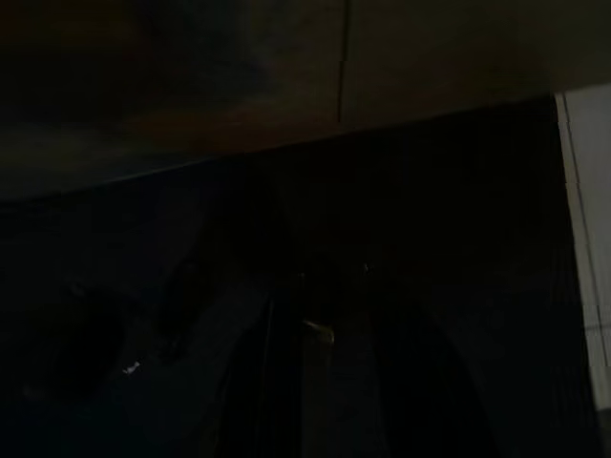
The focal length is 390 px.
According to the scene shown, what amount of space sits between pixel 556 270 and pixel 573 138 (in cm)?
21.4

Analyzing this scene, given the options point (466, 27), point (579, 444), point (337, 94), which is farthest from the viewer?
point (579, 444)

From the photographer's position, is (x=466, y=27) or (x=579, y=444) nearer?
(x=466, y=27)

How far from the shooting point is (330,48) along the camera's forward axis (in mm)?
269

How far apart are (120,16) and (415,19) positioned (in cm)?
17.4

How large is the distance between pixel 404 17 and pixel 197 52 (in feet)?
0.43

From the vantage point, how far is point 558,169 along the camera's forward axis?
617 millimetres

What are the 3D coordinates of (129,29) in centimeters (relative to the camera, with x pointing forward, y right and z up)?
(20.1, -9.1, 10.1)

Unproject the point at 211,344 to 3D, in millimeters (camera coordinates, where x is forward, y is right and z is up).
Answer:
(646, -154, -208)

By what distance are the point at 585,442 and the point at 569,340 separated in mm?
157

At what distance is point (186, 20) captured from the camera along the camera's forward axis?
0.20 m

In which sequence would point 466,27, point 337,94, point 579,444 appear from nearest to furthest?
point 466,27, point 337,94, point 579,444

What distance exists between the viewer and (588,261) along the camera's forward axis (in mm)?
605

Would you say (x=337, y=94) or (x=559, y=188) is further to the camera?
(x=559, y=188)

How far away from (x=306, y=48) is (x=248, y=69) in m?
0.05

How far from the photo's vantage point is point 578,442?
59.8 cm

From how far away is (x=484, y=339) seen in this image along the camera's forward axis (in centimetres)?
61.9

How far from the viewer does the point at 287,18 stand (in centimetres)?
21.9

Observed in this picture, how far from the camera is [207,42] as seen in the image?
0.23m

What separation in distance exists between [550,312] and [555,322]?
0.02 meters

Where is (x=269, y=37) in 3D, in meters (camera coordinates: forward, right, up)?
(0.239, -0.021, 0.115)

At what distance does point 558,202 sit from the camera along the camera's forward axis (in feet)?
2.02

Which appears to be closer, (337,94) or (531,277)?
(337,94)
